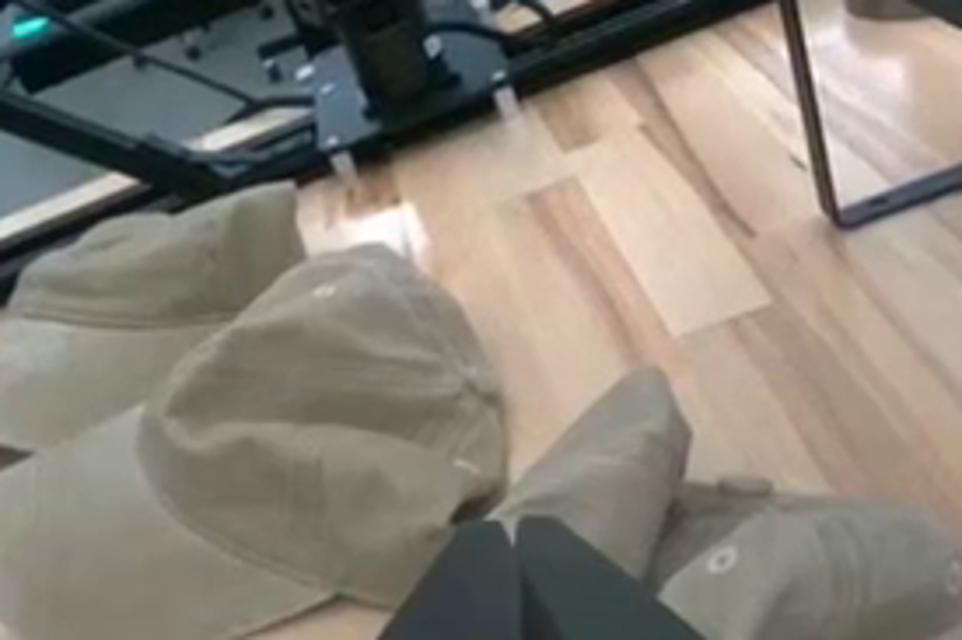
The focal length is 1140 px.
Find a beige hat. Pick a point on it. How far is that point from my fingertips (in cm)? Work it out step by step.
Where the fingertips would meet: at (512, 572), depth: about 10.9 cm
Beige hat: at (260, 494), depth: about 38.1 cm
Ahead = object depth - fingertip depth = 38.1 - 10.9 = 27.2 cm
Right of the fingertips: about -5.8 cm
Down from the fingertips: about 2.0 cm
Total distance = sqrt(ahead^2 + right^2 + down^2) = sqrt(27.2^2 + (-5.8)^2 + 2.0^2) = 27.9 cm
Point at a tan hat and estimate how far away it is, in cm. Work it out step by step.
Position in the image: (603, 477)
Edges: (560, 437), (676, 485)
Apparent span = sqrt((676 - 560)^2 + (485 - 437)^2) = 126 px
True span: about 3.8 cm
Depth = focal length * true span / apparent span = 1140 * 3.8 / 126 = 34.4 cm
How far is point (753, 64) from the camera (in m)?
0.62
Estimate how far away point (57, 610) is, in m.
0.41
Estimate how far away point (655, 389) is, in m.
0.34
